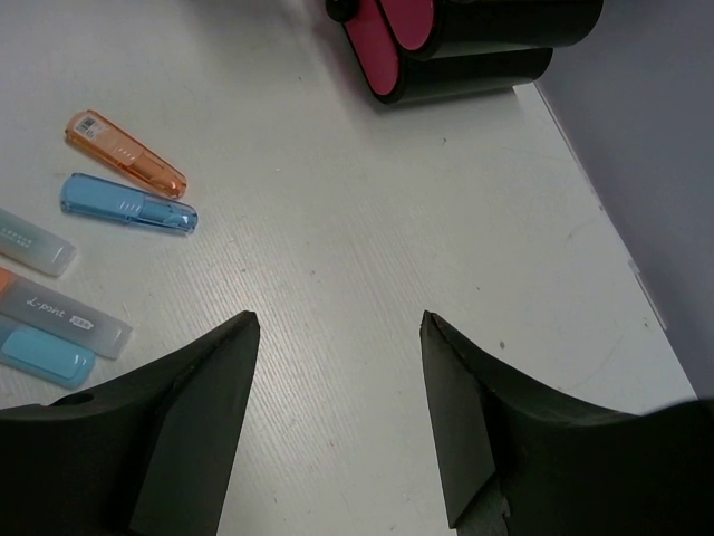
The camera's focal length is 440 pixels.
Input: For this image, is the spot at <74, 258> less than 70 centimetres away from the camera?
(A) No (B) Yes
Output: B
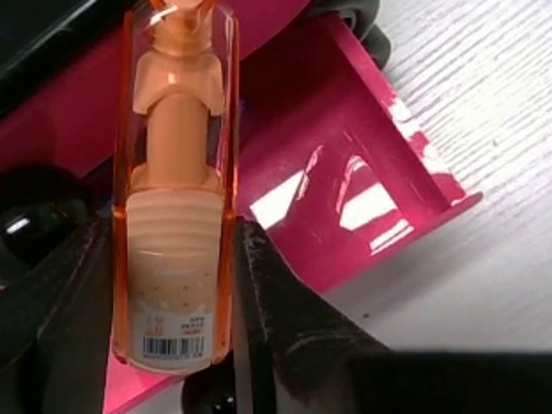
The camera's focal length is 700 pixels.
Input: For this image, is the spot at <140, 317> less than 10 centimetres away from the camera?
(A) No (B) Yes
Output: A
